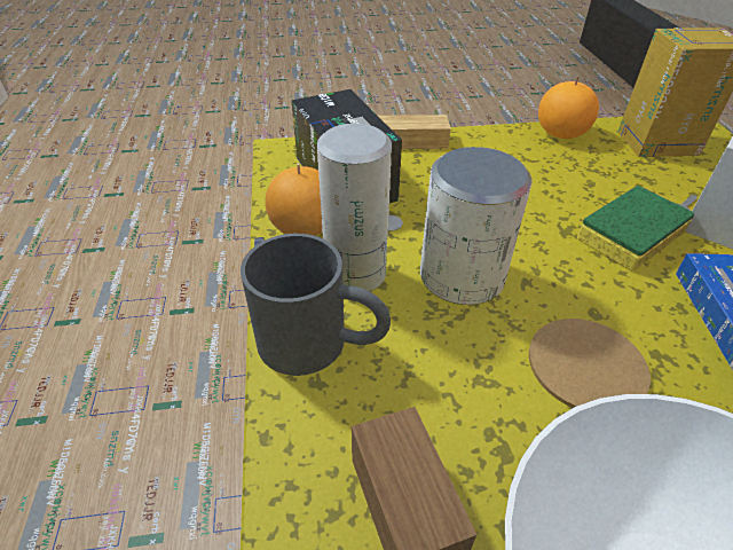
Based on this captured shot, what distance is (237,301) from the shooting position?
55.91 inches

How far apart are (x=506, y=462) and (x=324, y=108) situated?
0.38 m

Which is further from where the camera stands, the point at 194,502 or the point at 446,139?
the point at 194,502

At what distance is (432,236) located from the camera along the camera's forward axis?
0.40 metres

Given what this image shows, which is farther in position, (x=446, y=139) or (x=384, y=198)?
(x=446, y=139)

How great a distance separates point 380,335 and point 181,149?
6.123ft

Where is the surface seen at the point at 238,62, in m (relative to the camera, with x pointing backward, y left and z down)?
(-2.620, 0.646, -1.075)

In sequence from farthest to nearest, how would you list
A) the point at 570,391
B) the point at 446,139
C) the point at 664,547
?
the point at 446,139
the point at 570,391
the point at 664,547

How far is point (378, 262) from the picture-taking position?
42.2 centimetres

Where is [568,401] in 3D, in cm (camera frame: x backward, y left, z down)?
(-36.2, -14.1, 8.8)

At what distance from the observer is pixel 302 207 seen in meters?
0.45

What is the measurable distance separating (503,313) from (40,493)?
3.473 feet

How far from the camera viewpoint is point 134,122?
2.16m

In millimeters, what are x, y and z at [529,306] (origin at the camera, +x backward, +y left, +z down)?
(-433, -136, 26)

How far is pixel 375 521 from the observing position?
0.987 ft

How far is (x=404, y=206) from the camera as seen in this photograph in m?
0.53

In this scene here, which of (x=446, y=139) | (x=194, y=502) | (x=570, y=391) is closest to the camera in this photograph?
(x=570, y=391)

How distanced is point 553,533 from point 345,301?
226 millimetres

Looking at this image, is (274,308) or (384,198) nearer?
(274,308)

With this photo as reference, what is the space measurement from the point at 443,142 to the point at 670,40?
253mm

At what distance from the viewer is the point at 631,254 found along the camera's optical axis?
45.6cm

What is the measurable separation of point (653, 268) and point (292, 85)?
2.23 metres

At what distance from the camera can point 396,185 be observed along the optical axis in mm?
523
